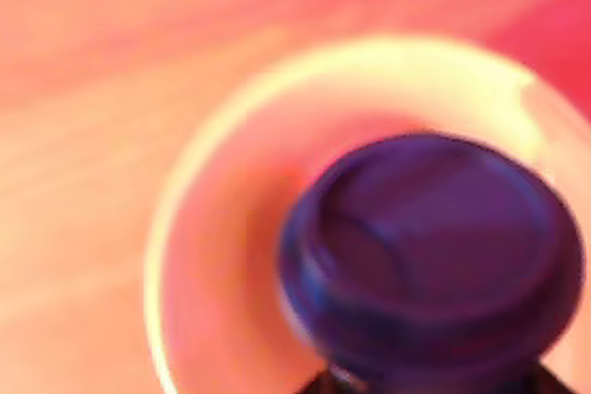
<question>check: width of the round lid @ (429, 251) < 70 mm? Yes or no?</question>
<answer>Yes</answer>
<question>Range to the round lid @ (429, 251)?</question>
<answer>0.094 m</answer>
